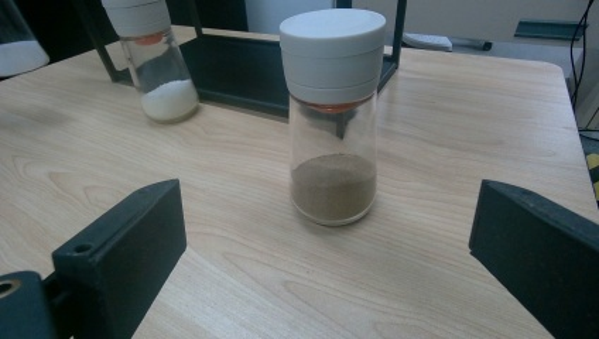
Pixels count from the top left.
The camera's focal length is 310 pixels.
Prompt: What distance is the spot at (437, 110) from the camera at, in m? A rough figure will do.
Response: 0.37m.

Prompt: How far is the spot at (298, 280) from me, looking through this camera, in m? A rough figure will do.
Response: 0.21m.

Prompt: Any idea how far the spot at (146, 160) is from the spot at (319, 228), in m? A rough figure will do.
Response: 0.19m.

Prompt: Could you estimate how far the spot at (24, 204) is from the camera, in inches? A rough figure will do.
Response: 11in.

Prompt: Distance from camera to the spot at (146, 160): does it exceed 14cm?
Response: Yep.

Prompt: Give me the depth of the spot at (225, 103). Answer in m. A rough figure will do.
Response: 0.40m.

